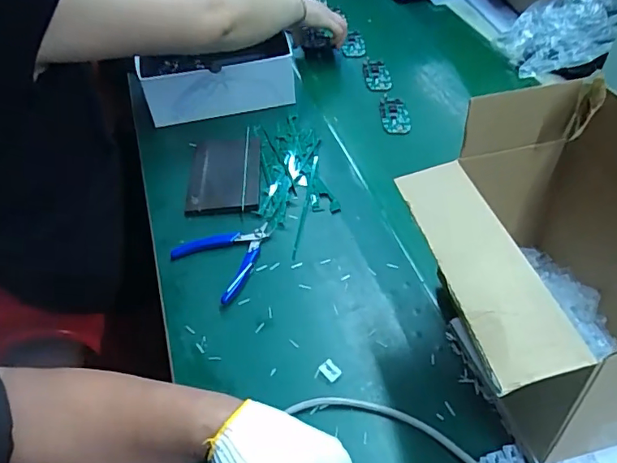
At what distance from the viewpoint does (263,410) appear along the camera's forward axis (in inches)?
15.54

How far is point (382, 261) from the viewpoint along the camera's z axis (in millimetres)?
610

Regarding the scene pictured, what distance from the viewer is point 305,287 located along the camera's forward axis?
58.9cm

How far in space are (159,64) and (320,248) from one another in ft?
1.178

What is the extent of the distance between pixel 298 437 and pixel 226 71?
1.800 feet

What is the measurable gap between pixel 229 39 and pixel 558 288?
1.702 ft

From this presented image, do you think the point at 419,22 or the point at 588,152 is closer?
the point at 588,152

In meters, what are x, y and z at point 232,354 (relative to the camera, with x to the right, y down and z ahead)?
(-0.081, 0.131, 0.537)

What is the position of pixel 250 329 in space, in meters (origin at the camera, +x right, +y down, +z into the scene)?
(-0.064, 0.108, 0.555)

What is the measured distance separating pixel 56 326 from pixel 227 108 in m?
0.520

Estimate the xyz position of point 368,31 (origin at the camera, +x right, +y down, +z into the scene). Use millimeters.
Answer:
(122, -410, 1036)

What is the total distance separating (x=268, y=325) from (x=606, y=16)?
79.3 centimetres

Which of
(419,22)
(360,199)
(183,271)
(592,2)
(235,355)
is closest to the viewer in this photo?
(235,355)

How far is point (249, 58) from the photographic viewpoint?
0.738m

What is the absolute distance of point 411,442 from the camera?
47.0 centimetres

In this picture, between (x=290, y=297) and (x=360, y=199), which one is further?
(x=360, y=199)

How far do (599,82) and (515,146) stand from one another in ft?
0.282

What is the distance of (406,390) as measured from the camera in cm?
50.4

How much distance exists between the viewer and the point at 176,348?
0.539m

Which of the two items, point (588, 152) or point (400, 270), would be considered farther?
point (400, 270)

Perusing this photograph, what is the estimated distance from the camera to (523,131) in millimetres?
475

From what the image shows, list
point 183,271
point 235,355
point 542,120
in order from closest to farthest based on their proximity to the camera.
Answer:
point 542,120
point 235,355
point 183,271

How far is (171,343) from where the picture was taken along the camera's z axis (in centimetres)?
54.1
